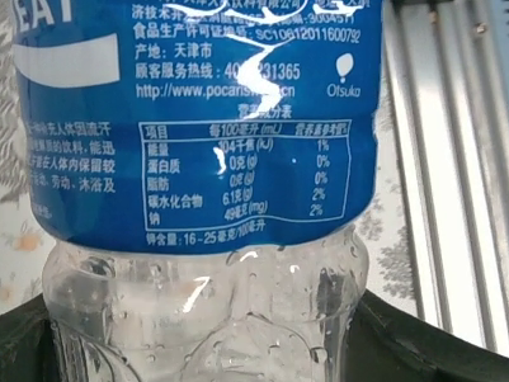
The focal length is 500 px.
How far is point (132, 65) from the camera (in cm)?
6.8
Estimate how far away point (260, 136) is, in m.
0.072
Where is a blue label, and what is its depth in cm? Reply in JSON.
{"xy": [197, 48], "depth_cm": 6.8}
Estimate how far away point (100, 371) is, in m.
0.093
